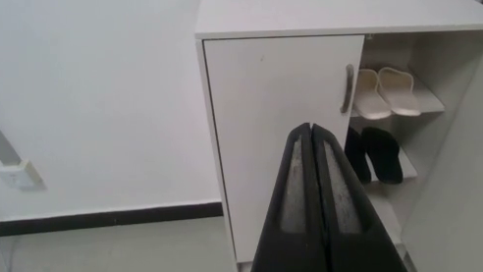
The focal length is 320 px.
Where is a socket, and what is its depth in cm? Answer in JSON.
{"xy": [21, 177], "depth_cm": 84.9}
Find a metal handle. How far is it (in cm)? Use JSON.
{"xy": [349, 66], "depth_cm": 49.3}
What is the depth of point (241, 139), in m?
0.552
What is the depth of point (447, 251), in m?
0.738
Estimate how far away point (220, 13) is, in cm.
47.6
